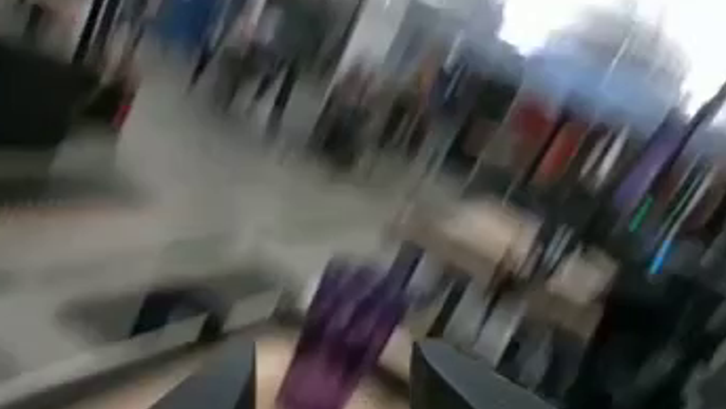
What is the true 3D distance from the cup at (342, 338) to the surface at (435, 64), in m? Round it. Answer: 4.1 m.
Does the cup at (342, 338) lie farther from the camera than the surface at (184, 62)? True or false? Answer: False.
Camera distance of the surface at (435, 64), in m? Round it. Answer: 4.6 m.
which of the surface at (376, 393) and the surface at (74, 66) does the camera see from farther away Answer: The surface at (74, 66).
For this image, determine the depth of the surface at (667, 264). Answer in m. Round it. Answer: 0.6 m.
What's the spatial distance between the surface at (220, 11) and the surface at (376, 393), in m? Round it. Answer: 4.2 m.
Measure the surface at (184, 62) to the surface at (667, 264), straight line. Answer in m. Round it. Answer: 4.5 m.
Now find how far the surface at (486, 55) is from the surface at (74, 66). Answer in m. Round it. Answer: 2.5 m.
